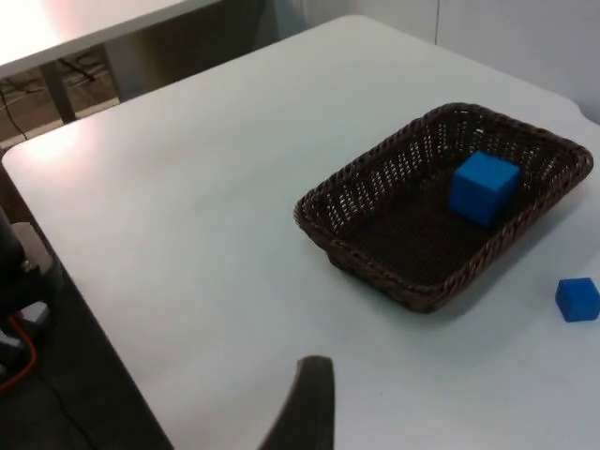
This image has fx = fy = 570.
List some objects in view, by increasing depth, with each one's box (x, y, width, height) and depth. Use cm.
- blue cube: [556, 278, 44, 44]; 52.7 cm
- blue cube: [449, 152, 70, 75]; 59.9 cm
- brown wicker basket: [294, 103, 299, 210]; 65.7 cm

